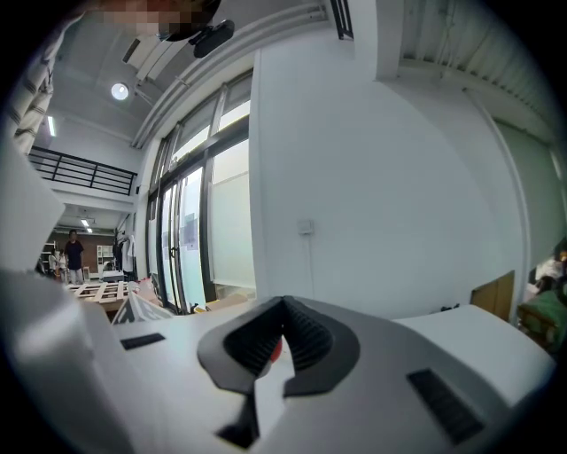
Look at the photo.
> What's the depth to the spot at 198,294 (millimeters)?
1511 millimeters
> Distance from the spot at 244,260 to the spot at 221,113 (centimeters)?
237.1 centimeters
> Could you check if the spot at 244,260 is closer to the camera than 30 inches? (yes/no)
no
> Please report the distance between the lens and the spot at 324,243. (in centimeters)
71.7 centimeters
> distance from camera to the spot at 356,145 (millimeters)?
678 millimeters
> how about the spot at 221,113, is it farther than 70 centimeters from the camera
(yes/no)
yes
